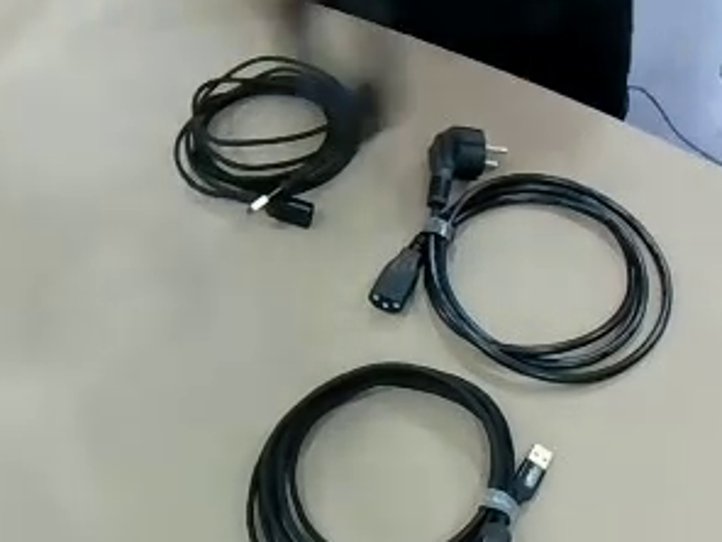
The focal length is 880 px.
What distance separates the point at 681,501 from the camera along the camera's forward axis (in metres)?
0.48

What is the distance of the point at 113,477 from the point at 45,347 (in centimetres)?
11.5

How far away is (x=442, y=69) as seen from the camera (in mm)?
700

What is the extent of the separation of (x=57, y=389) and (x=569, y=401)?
0.33 metres

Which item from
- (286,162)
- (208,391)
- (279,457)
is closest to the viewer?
(279,457)

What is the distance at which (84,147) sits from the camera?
2.236 ft

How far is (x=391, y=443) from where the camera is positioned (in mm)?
510

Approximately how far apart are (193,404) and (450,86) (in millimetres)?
325

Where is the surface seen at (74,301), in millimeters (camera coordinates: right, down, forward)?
(-198, 18, 590)

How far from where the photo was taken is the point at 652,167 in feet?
2.06

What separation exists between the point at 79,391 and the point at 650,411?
35.9 cm

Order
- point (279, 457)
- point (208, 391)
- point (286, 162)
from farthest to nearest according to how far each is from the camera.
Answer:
point (286, 162)
point (208, 391)
point (279, 457)

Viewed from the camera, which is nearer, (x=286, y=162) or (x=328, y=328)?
(x=328, y=328)

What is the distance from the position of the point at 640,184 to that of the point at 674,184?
0.03 m

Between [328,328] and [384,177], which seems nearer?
[328,328]

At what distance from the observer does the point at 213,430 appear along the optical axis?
52.2 cm

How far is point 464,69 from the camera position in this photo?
0.70 meters

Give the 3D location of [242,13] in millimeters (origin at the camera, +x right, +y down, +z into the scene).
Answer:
(-101, -233, 767)

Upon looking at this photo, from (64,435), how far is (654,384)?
0.37m

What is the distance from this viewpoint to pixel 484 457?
0.50m

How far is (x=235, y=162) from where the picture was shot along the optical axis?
0.65 m

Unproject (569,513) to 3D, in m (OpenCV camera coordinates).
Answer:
(0.120, 0.133, 0.477)

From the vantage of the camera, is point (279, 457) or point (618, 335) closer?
point (279, 457)
